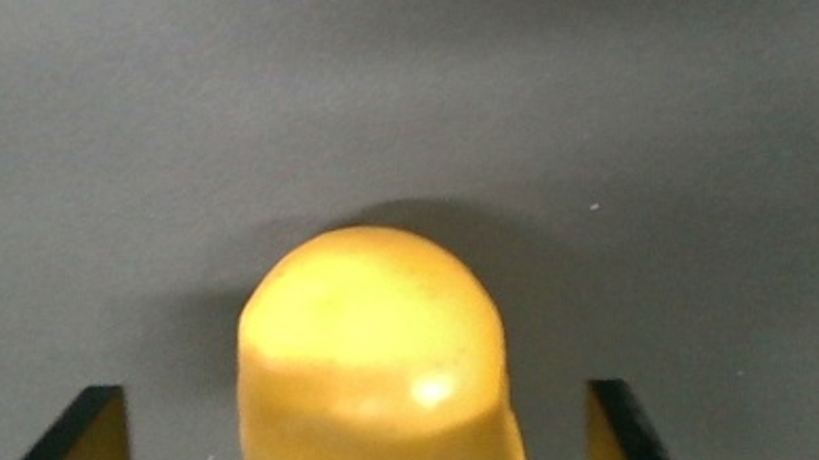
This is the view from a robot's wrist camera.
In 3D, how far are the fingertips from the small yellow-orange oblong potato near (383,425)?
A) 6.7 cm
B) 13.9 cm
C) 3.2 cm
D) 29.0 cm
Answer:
C
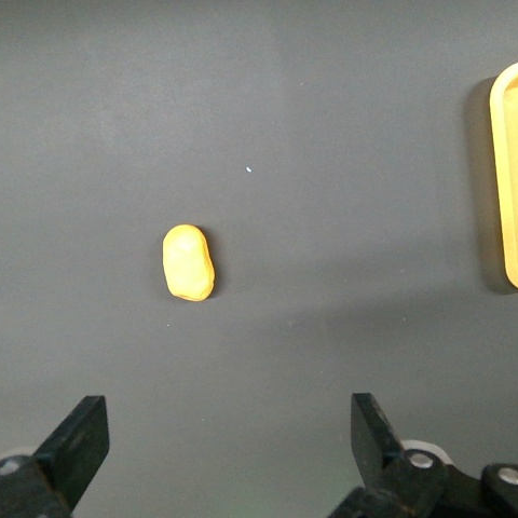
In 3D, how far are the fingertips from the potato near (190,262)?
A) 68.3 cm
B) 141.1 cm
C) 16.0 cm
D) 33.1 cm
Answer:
D
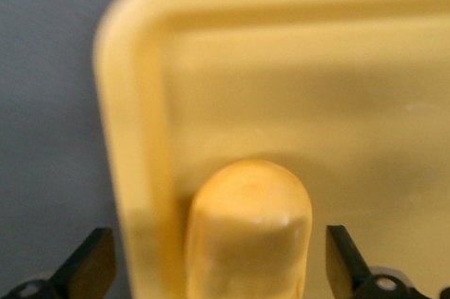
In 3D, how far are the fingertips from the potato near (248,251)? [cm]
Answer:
1.4 cm
